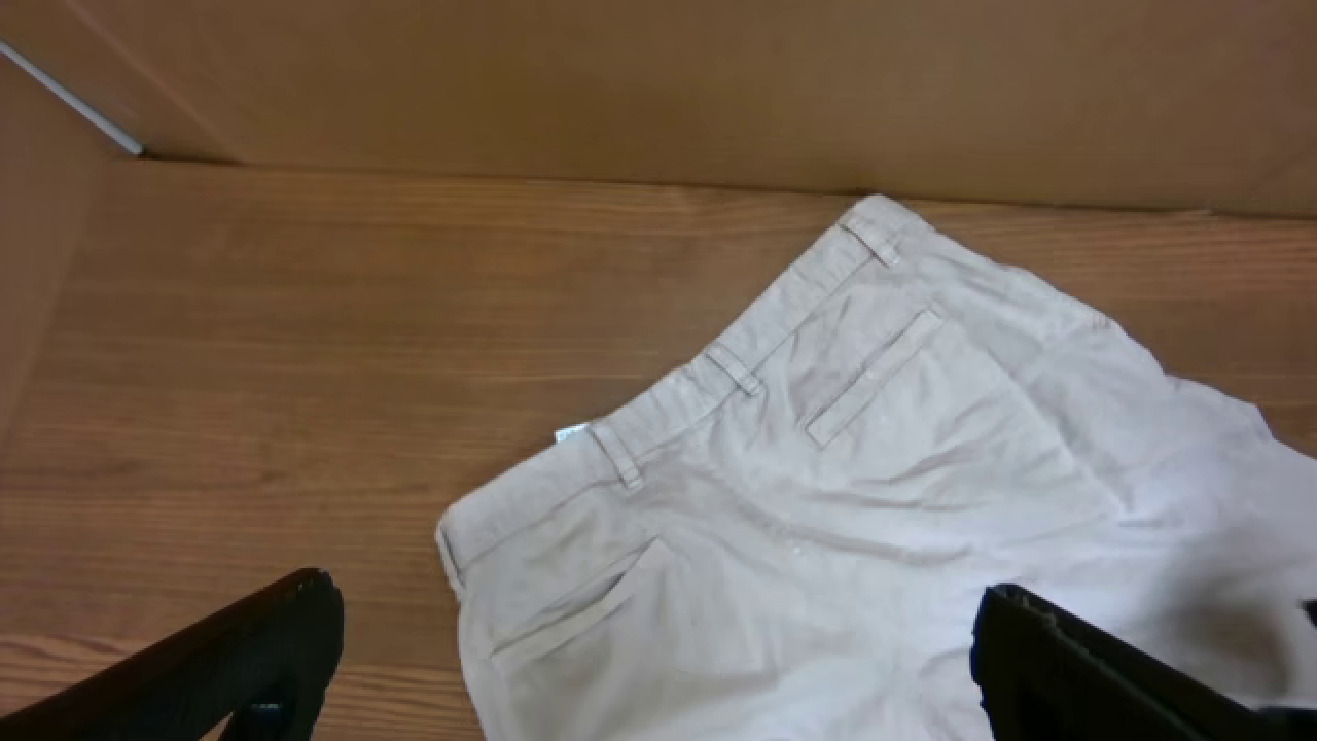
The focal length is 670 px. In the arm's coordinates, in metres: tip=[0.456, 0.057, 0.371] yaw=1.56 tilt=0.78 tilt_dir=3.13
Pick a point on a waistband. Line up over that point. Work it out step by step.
Waistband: at (597, 460)
Going straight down, the gripper lands at: (656, 597)
Error right in the image ≈ -0.043 m
Error up in the image ≈ 0.095 m
Image right, in the arm's axes = (cos(yaw), sin(yaw)) = (cos(1.56), sin(1.56)) = (0.011, 1.000)
Image up, in the arm's axes = (-sin(yaw), cos(yaw)) = (-1.000, 0.011)
Move = error right × image right + error up × image up = -0.043 × (0.011, 1.000) + 0.095 × (-1.000, 0.011) = (-0.095, -0.042) m
New position = tip + move = (0.456, 0.057) + (-0.095, -0.042) = (0.361, 0.015) m
Length of the move = √((-0.095)² + (-0.042)²) = 0.104 m
Lined up to begin with (within 0.02 m)? 0.104 ≥ 0.02, so no
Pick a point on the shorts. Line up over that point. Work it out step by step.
Shorts: at (920, 441)
Going straight down, the gripper lands at: (656, 597)
Error right in the image ≈ 0.191 m
Error up in the image ≈ 0.108 m
Image right, in the arm's axes = (cos(yaw), sin(yaw)) = (cos(1.56), sin(1.56)) = (0.011, 1.000)
Image up, in the arm's axes = (-sin(yaw), cos(yaw)) = (-1.000, 0.011)
Move = error right × image right + error up × image up = 0.191 × (0.011, 1.000) + 0.108 × (-1.000, 0.011) = (-0.106, 0.192) m
New position = tip + move = (0.456, 0.057) + (-0.106, 0.192) = (0.350, 0.249) m
Length of the move = √((-0.106)² + 0.192²) = 0.219 m
Lined up to begin with (within 0.02 m)? 0.219 ≥ 0.02, so no
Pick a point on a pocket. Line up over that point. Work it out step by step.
Pocket: at (890, 359)
Going straight down, the gripper lands at: (656, 597)
Error right in the image ≈ 0.174 m
Error up in the image ≈ 0.171 m
Image right, in the arm's axes = (cos(yaw), sin(yaw)) = (cos(1.56), sin(1.56)) = (0.011, 1.000)
Image up, in the arm's axes = (-sin(yaw), cos(yaw)) = (-1.000, 0.011)
Move = error right × image right + error up × image up = 0.174 × (0.011, 1.000) + 0.171 × (-1.000, 0.011) = (-0.169, 0.176) m
New position = tip + move = (0.456, 0.057) + (-0.169, 0.176) = (0.287, 0.233) m
Length of the move = √((-0.169)² + 0.176²) = 0.244 m
Lined up to begin with (within 0.02 m)? 0.244 ≥ 0.02, so no
